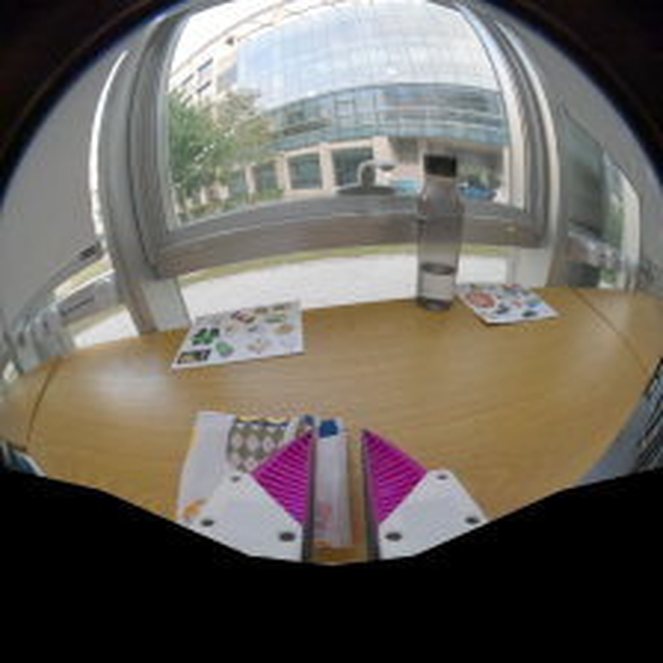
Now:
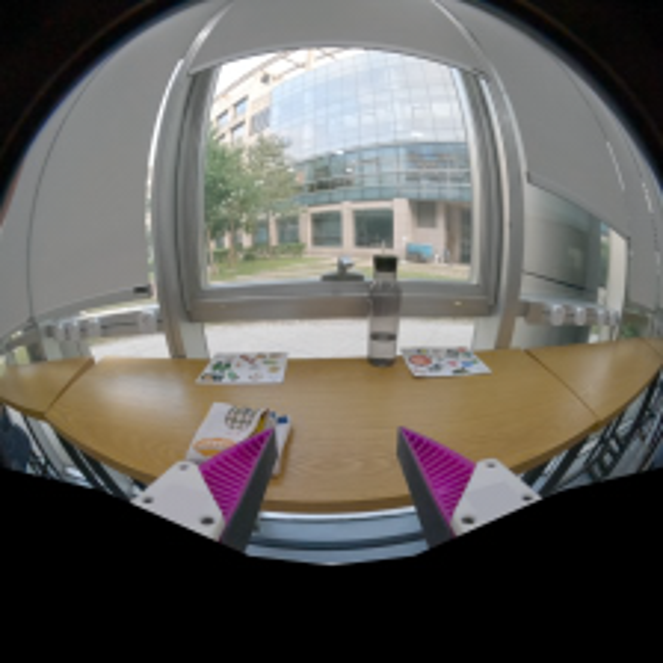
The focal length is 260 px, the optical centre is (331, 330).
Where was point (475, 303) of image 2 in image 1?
[525, 230]
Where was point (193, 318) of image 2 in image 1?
[161, 273]
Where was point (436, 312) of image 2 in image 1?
[487, 238]
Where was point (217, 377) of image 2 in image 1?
[201, 354]
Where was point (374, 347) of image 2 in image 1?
[425, 284]
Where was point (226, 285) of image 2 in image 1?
[200, 221]
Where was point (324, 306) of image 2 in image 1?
[345, 231]
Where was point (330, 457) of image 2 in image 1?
hidden
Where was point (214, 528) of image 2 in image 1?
on the gripper
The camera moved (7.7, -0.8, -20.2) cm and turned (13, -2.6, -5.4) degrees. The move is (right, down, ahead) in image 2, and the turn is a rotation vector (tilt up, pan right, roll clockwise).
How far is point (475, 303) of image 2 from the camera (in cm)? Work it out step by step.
In image 1: (525, 230)
Lens distortion: too large to triangulate
Estimated depth: about 65.9 cm
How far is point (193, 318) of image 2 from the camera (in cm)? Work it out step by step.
In image 1: (161, 273)
Lens distortion: too large to triangulate
Estimated depth: about 68.3 cm
